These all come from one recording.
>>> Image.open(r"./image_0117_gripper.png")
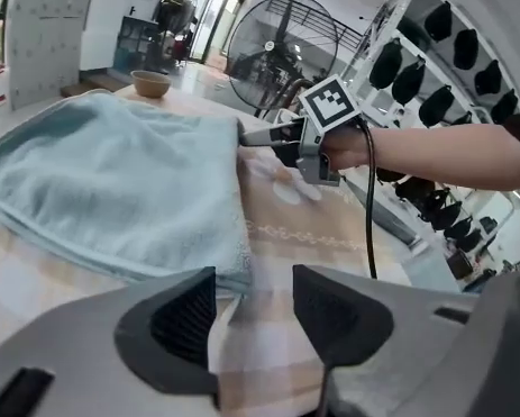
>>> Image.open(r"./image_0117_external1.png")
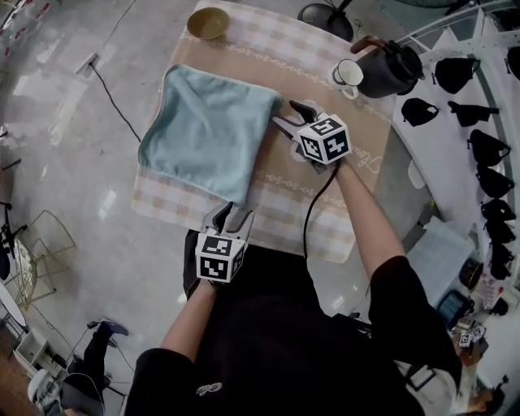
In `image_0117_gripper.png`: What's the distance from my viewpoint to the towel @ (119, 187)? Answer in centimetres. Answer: 14.0 cm
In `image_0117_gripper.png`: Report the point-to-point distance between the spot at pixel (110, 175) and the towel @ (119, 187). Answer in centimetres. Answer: 2.0 cm
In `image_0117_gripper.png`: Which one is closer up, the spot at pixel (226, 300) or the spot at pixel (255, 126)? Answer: the spot at pixel (226, 300)
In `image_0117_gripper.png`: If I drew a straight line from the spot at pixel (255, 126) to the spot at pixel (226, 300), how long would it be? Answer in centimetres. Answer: 48.8 cm
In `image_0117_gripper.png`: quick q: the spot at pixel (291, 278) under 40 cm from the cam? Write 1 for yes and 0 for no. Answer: 1
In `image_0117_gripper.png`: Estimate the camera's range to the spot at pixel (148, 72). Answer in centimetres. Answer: 33.0 cm
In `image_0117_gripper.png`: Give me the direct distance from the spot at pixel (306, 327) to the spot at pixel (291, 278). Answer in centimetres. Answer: 8.9 cm
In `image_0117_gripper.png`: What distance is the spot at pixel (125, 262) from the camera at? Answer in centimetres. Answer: 11.7 cm
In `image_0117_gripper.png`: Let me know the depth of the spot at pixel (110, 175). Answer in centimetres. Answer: 14.1 cm
